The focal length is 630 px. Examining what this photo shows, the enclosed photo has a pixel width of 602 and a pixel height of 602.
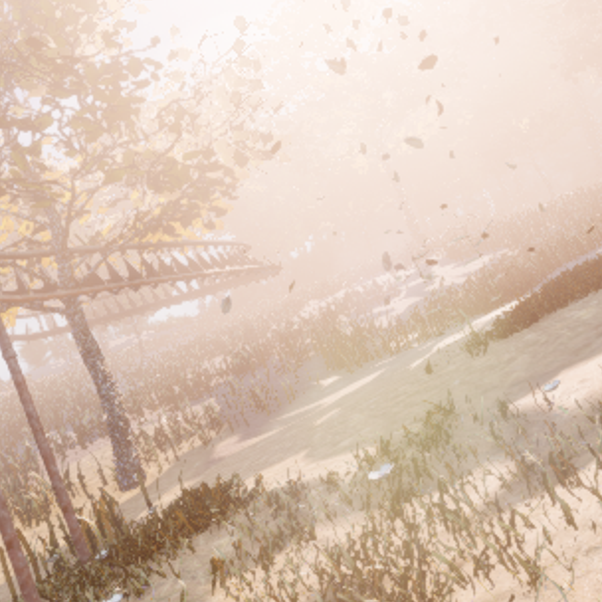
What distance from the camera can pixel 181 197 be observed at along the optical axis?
76.3ft

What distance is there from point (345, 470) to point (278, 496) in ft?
4.24

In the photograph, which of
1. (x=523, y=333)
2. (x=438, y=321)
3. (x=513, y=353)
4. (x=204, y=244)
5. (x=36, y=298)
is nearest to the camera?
(x=513, y=353)

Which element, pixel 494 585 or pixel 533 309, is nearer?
pixel 494 585

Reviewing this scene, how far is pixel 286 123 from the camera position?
48574 mm

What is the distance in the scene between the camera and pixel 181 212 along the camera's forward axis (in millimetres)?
24075

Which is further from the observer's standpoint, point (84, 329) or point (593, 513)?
point (84, 329)

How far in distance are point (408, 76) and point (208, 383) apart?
3201cm

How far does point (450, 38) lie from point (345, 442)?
48.8 meters

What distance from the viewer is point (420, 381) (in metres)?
13.6

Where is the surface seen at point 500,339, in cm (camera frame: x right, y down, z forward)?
(405, 70, 1276)

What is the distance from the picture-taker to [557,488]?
568cm

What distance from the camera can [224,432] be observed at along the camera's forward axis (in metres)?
23.1

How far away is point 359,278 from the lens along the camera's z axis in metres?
50.9

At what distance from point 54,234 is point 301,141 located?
32.0m

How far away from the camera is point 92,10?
22305 mm

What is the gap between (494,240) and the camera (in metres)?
38.0

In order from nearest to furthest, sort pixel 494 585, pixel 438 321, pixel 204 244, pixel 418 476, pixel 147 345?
pixel 494 585
pixel 418 476
pixel 438 321
pixel 204 244
pixel 147 345

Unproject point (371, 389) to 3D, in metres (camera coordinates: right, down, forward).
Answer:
(1.89, 2.12, 16.90)

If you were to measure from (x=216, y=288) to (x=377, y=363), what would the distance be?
18.4 meters

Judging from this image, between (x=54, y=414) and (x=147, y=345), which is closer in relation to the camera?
(x=54, y=414)

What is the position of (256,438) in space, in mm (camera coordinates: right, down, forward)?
(-1220, 3900, 20224)

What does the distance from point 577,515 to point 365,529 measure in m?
2.58
